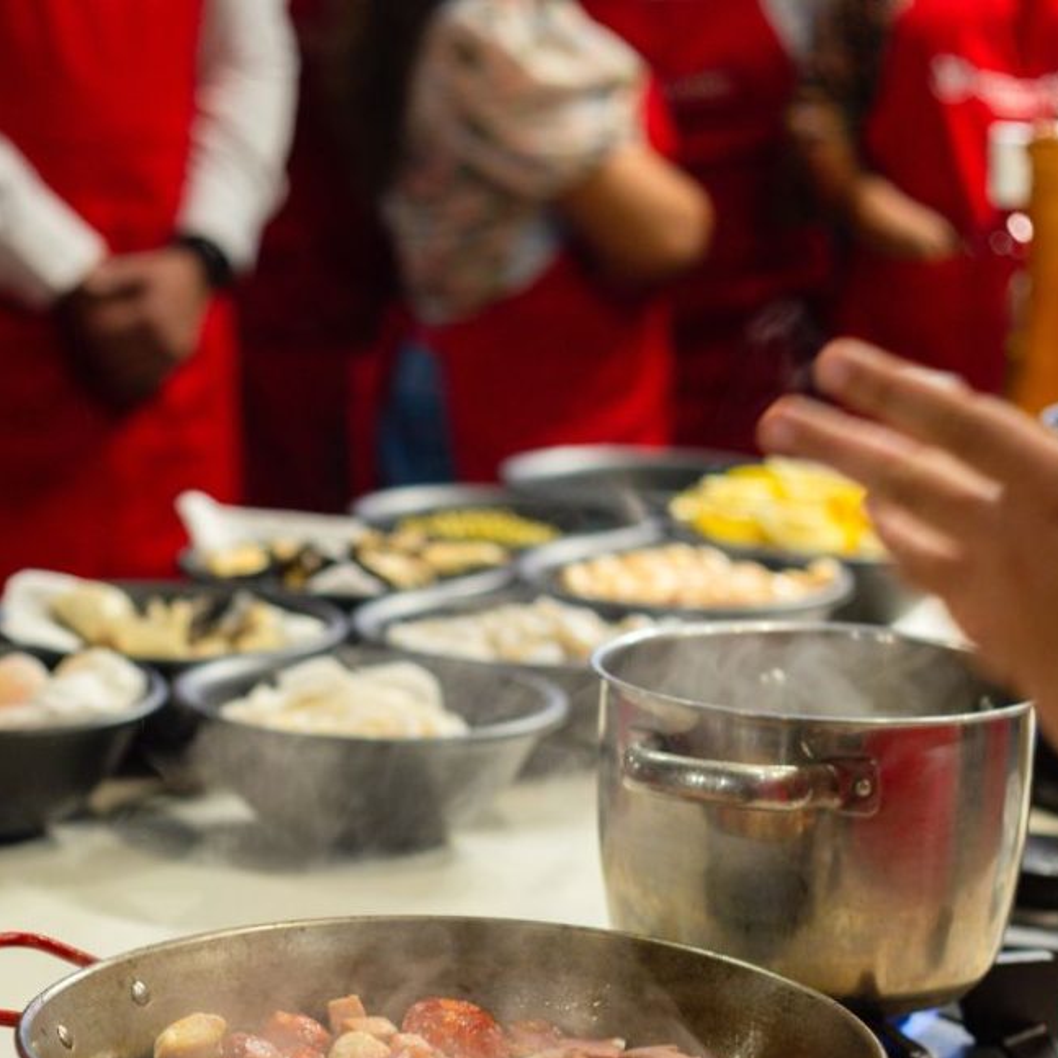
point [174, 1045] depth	1.45 m
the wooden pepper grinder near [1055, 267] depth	2.41 m
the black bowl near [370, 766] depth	1.98 m
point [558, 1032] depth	1.51 m
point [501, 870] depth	2.01 m
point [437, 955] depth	1.52 m
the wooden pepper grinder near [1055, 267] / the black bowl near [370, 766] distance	0.73 m
